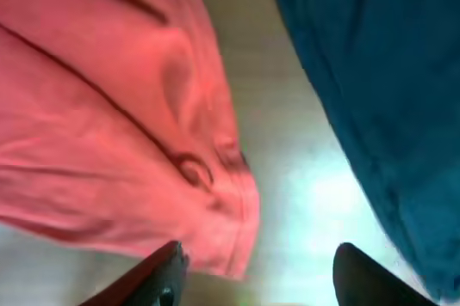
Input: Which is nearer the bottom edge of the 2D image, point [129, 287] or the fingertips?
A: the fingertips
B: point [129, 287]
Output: B
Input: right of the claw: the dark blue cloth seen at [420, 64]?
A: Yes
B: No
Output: A
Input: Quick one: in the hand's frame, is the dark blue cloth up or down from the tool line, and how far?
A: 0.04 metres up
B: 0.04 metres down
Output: A
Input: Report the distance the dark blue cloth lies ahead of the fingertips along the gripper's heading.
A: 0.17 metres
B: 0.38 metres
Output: A
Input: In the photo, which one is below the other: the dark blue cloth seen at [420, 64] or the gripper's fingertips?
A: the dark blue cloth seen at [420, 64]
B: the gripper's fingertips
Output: B
